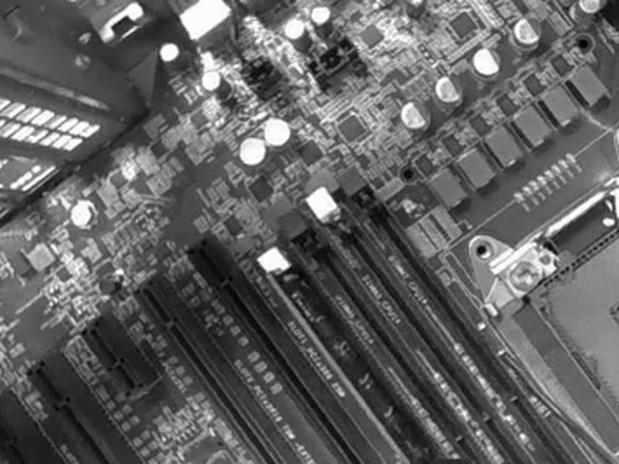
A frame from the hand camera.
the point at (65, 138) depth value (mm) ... 204
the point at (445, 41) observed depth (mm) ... 207
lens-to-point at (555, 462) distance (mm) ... 199
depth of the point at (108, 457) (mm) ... 222
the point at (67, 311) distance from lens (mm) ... 227
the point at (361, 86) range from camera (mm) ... 212
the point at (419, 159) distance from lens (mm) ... 208
